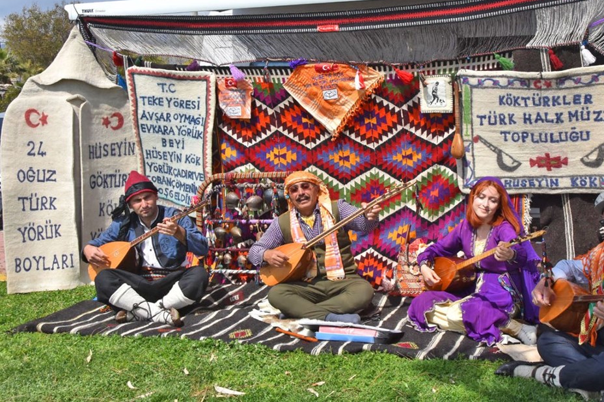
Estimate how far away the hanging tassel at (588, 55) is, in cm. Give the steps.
Endpoints: (581, 42), (592, 64)
Physical size ≈ 18.2 cm
Size in the image = √((592 − 581)² + (64 − 42)²) = 25 px
Focal length ≈ 620 px
Distance from the camera = focal length × physical size / size in the image = 620 × 18.2 / 25 = 451.4 cm
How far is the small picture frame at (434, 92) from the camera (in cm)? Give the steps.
Endpoints: (436, 75), (436, 113)
Physical size ≈ 28.5 cm
Size in the image = 113 − 75 = 38 px
Distance from the camera = focal length × physical size / size in the image = 620 × 28.5 / 38 = 465.0 cm
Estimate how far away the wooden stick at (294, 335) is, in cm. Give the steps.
Endpoints: (275, 329), (318, 340)
Physical size ≈ 28.1 cm
Size in the image = √((318 − 275)² + (340 − 329)²) = 44 px
Distance from the camera = focal length × physical size / size in the image = 620 × 28.1 / 44 = 396.0 cm
